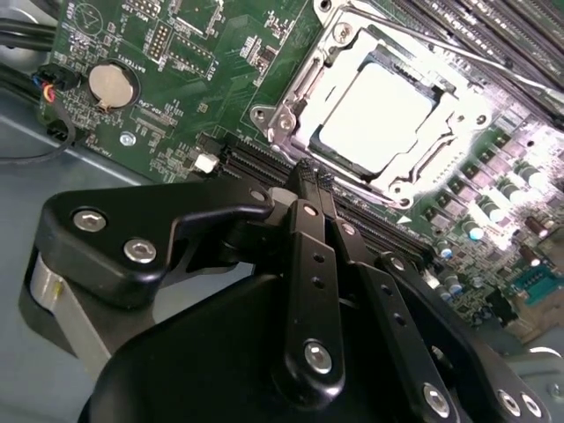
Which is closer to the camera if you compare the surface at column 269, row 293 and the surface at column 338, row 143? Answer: surface at column 269, row 293
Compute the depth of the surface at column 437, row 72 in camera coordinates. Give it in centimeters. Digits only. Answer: 15.8
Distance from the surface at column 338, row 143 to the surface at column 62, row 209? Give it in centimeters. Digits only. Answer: 12.7
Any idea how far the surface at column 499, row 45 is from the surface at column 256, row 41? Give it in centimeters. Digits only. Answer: 10.7
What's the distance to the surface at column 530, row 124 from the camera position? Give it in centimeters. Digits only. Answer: 17.2
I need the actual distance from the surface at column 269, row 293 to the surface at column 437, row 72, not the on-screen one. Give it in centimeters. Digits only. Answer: 13.4
